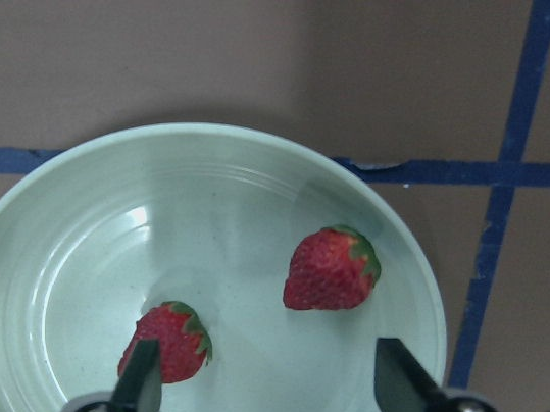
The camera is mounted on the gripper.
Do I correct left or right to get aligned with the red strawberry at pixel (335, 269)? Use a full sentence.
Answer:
The side of the gripper that the red strawberry at pixel (335, 269) is on is the right.
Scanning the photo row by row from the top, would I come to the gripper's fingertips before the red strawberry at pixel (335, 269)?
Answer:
No.
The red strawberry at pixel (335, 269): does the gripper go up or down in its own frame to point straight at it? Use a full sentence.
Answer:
In the gripper's own frame, pointing straight at the red strawberry at pixel (335, 269) requires the gripper to move up.
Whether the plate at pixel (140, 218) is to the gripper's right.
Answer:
no
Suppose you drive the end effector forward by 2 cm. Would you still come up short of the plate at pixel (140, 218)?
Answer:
yes
